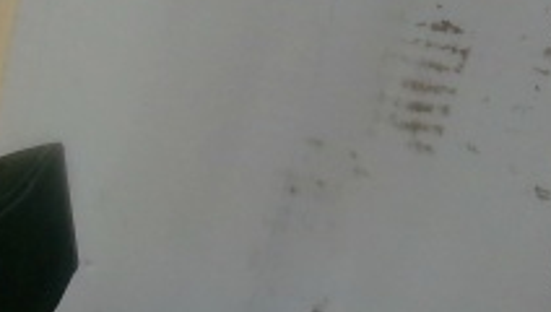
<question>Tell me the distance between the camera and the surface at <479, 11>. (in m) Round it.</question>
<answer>0.30 m</answer>
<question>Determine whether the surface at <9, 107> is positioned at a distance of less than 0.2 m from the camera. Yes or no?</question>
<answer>no</answer>
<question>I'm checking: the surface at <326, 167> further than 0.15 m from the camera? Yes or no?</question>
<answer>yes</answer>
